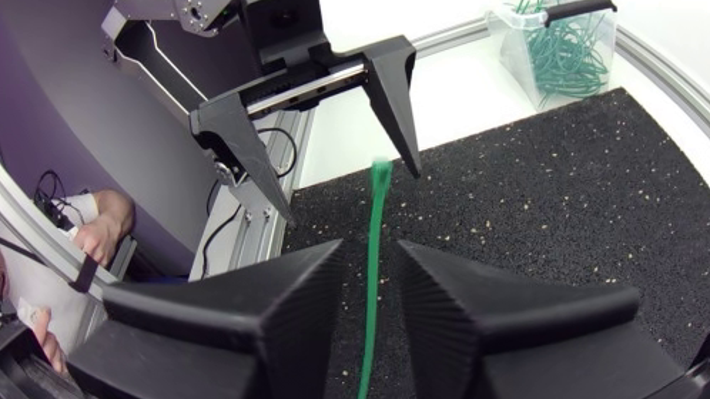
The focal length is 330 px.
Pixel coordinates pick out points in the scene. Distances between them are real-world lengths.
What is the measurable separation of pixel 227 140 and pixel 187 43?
1.742 meters

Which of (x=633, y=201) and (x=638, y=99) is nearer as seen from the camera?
(x=633, y=201)

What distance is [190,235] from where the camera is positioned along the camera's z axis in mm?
1545

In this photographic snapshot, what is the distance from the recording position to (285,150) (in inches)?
24.23

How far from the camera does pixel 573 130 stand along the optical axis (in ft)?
1.215

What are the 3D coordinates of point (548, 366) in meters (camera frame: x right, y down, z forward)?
(0.024, 0.022, 0.032)

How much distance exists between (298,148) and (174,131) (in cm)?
120.3

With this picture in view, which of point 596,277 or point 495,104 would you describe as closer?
point 596,277

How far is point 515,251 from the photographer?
31.7 centimetres

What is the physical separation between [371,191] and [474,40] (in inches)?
19.20

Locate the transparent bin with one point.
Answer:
(552,43)

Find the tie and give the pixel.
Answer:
[379,207]

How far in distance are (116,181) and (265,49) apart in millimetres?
1408

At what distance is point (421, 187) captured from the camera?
43.7 cm

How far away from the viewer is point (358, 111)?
668mm

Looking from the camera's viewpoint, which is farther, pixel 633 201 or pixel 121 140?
pixel 121 140

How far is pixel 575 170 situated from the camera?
33.6cm

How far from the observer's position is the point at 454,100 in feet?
1.816

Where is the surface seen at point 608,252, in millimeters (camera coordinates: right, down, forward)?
(259, 65, 258)
